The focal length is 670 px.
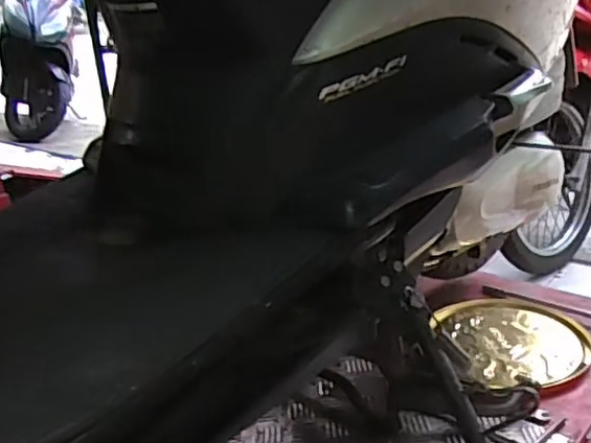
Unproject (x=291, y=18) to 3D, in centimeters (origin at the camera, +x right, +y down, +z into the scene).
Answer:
(-0.4, -18.5, 60.7)

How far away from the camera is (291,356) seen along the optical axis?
1.835 ft

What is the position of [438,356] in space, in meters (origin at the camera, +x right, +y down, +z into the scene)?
(0.140, 0.132, 0.646)

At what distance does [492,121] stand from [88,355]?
44.7 cm

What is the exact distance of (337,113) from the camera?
622 mm

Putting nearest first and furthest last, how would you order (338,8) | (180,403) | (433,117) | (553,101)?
(180,403) → (338,8) → (433,117) → (553,101)

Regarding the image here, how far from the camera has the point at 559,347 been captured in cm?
101.6

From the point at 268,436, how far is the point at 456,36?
558 mm

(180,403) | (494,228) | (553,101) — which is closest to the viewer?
(180,403)

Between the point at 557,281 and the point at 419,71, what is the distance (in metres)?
1.394

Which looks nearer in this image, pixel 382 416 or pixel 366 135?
pixel 366 135

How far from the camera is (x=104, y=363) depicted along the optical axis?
508 millimetres

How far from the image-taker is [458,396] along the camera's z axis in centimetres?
63.4

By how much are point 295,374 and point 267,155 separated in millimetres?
208

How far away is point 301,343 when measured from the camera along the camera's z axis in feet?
1.851

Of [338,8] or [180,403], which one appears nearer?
[180,403]

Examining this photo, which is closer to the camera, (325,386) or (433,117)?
(433,117)

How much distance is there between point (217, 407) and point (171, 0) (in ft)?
1.163

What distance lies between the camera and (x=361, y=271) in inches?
25.41

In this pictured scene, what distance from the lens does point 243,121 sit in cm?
63.8

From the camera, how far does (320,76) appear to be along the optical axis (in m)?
0.617

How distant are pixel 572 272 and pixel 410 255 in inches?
56.87

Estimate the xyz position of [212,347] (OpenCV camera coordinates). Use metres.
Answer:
(-0.060, 0.092, 0.491)
